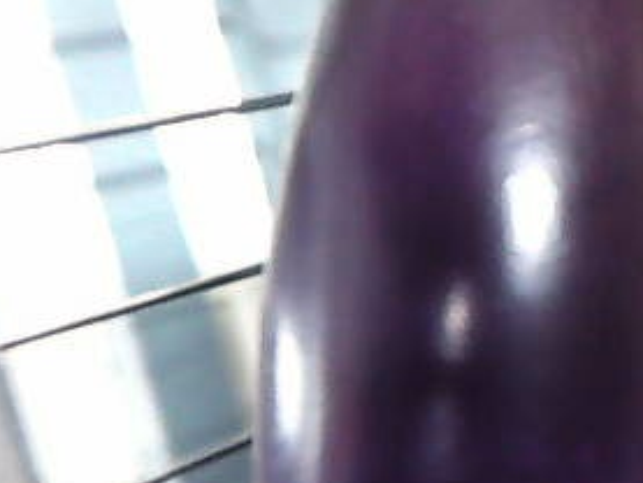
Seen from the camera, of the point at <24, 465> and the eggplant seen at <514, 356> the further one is the point at <24, 465>.
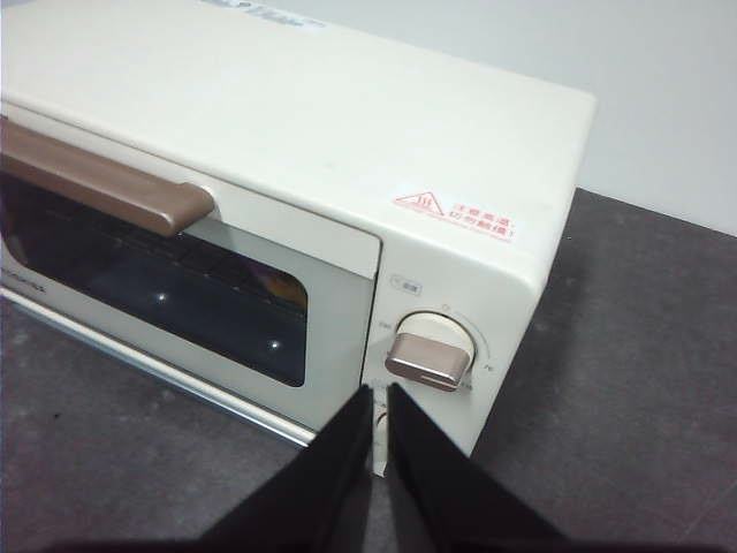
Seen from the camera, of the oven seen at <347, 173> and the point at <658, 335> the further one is the point at <658, 335>.
